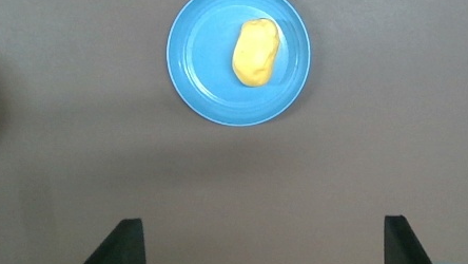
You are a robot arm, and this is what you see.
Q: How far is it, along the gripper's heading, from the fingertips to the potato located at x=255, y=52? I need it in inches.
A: Along the tool axis, the potato located at x=255, y=52 sits beyond the tool tip by 15.5 inches.
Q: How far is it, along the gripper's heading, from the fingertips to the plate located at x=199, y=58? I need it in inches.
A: Along the tool axis, the plate located at x=199, y=58 sits beyond the tool tip by 16.6 inches.
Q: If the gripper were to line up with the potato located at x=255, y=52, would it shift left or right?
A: With the gripper as reference, the potato located at x=255, y=52 sits to the left.
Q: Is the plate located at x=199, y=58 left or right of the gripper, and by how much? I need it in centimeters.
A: The off-center distance of the plate located at x=199, y=58 from the gripper centerline is 11.5 centimeters left.
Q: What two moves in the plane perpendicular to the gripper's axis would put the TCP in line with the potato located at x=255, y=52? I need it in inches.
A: To center the potato located at x=255, y=52 on the tool axis, the gripper moves 1.3 inches left and 1.8 inches up.
